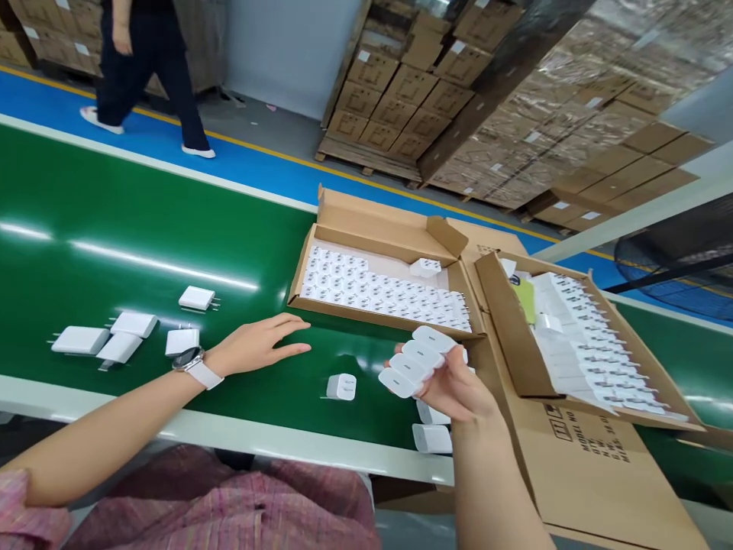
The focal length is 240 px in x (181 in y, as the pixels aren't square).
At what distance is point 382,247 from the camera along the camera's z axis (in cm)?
63.0

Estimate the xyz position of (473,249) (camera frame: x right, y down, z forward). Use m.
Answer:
(0.268, -0.087, 0.734)

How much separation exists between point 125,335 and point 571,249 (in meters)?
1.027

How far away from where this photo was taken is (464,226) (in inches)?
31.06

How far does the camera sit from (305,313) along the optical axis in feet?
1.449

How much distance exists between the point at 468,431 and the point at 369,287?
297 mm

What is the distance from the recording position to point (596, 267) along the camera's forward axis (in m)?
2.320

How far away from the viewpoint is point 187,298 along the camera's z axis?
13.27 inches

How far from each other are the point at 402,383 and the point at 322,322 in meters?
0.195

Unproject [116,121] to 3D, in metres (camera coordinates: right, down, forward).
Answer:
(-1.785, -1.495, 1.383)

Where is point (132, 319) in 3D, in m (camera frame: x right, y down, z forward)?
(-0.334, 0.085, 0.279)

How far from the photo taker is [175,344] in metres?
0.293

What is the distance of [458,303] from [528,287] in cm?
21.1

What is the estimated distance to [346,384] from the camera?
0.353 meters

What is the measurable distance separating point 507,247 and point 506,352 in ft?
1.460

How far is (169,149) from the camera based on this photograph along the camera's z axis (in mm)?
1599

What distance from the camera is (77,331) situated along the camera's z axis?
0.241m

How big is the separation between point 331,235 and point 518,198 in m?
3.233
